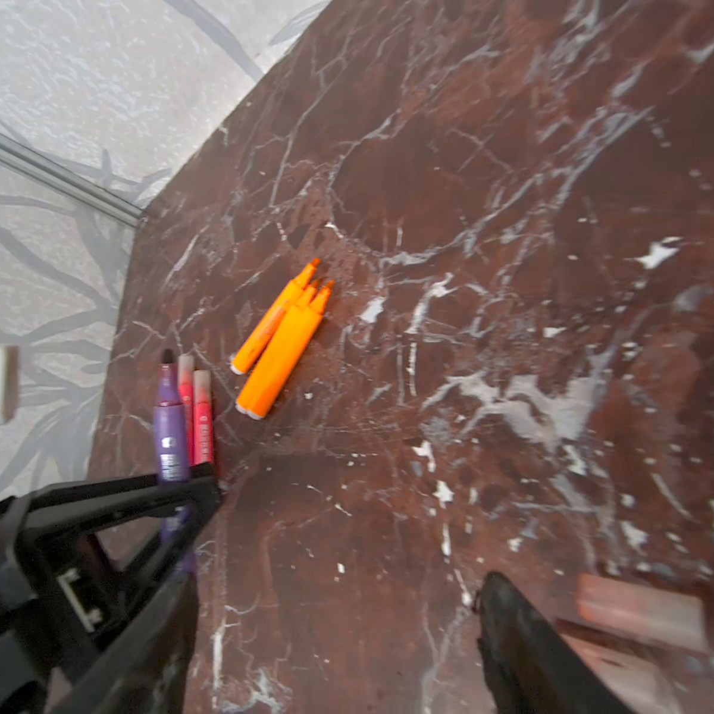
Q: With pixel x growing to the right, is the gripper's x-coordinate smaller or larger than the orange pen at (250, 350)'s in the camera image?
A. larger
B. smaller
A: A
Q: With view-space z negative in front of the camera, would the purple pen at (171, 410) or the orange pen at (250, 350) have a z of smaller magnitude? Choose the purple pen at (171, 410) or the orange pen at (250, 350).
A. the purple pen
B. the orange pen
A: A
